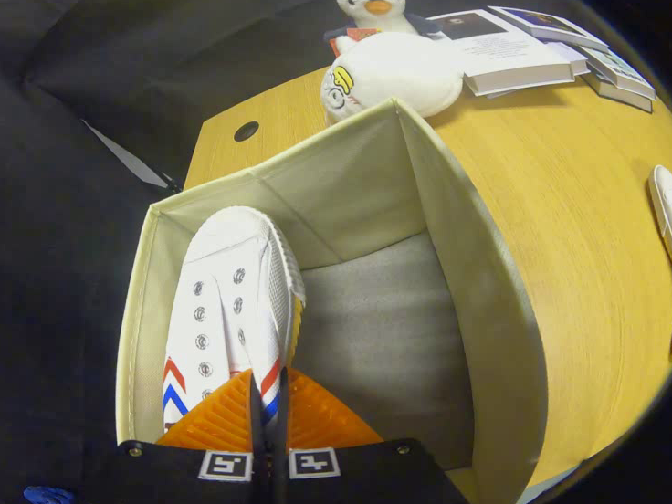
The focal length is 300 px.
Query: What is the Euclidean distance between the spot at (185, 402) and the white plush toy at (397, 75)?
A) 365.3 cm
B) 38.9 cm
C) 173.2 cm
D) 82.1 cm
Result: B
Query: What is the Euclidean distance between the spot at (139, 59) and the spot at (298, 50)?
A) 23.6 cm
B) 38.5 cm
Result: B
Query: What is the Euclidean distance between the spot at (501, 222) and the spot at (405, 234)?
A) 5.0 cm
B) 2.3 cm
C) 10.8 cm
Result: C
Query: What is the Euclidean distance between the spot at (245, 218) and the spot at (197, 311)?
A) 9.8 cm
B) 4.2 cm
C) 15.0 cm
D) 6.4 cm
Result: D
